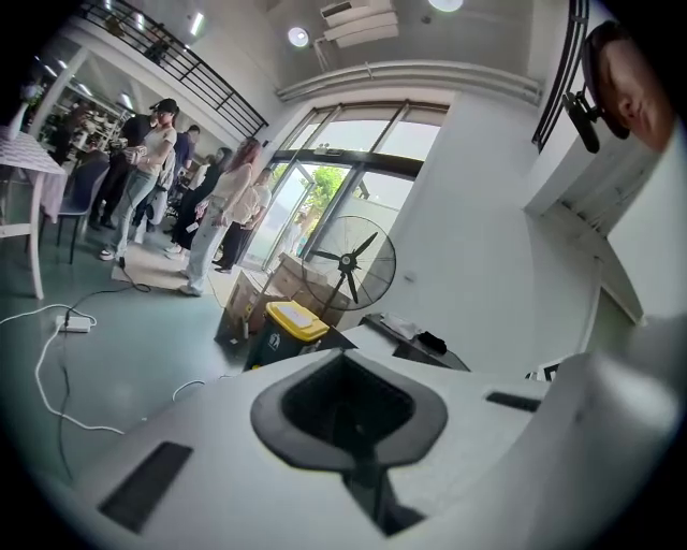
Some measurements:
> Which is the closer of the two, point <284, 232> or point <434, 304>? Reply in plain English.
That's point <434, 304>.
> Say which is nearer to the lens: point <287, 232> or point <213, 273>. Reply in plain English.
Point <213, 273>, I think.
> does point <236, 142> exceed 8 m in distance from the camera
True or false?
False
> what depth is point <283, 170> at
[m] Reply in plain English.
Somewhere near 3.23 m.
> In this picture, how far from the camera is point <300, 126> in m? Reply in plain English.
About 3.64 m.
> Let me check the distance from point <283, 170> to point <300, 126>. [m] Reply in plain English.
~1.93 m
